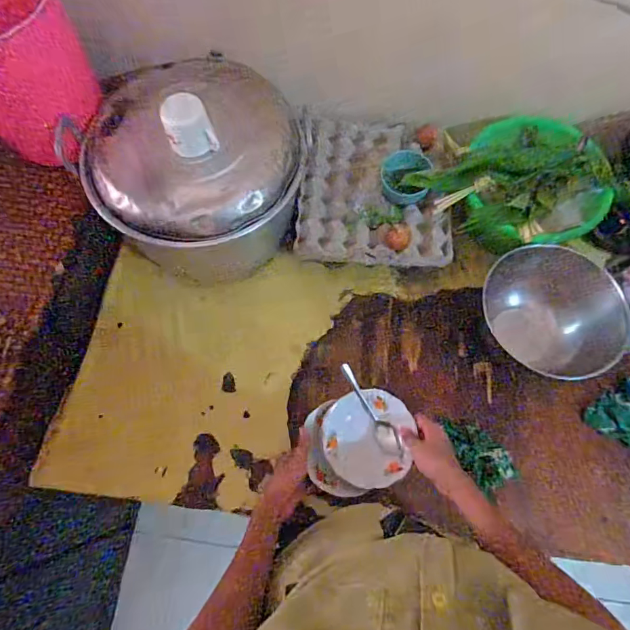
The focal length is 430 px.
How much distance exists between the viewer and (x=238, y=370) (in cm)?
83.9

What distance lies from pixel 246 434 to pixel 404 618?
0.51m

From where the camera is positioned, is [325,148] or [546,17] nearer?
[325,148]

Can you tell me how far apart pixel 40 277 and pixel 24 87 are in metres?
0.32

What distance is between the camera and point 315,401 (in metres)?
0.80

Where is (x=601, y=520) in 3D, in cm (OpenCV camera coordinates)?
(50.5, 36.2, 74.9)

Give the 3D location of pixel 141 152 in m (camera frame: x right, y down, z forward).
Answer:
(-0.293, -0.275, 0.718)

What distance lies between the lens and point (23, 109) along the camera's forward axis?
721 mm

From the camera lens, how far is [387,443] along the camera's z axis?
0.71 m

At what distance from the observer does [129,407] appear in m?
0.85

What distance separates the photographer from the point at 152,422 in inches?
34.13

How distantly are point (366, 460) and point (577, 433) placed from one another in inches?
15.96

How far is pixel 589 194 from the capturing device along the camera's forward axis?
0.79 meters

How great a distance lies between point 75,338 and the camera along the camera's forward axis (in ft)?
2.74

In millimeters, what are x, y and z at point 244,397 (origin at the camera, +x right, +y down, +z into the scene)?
(-134, 159, 814)

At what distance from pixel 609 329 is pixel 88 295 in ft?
3.23

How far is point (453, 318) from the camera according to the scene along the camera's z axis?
863 millimetres

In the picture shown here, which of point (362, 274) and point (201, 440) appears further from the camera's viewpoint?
point (362, 274)

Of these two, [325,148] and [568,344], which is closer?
[568,344]

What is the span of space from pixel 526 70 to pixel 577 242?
2.539 feet

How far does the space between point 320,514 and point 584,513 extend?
1.586 feet
